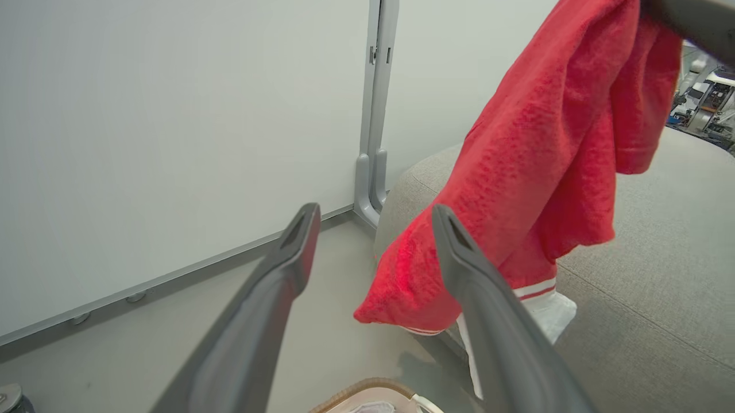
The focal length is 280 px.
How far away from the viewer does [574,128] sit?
16.5cm

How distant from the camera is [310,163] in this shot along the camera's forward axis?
0.69m

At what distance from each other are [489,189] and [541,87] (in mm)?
67

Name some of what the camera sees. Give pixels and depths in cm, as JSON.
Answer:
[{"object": "seat", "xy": [660, 258], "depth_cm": 33.4}, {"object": "hanging clothing", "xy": [533, 171], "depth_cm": 17.6}]

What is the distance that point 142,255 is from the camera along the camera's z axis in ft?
1.79

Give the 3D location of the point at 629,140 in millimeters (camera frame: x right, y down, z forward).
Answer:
(162, -49, 167)

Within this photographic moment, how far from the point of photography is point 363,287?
721 millimetres

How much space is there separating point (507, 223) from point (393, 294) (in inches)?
4.75

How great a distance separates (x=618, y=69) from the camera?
0.480ft

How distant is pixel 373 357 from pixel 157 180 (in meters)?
0.55

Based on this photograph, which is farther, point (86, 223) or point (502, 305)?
point (86, 223)

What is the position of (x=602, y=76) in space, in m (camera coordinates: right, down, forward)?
(0.128, -0.079, 0.148)

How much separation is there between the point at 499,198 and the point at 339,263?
0.64m

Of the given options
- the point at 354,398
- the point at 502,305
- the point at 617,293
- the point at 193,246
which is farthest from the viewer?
the point at 193,246

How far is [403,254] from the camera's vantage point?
258 mm

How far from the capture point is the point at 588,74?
0.15 metres

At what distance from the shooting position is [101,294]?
531 millimetres

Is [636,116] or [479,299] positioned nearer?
[479,299]
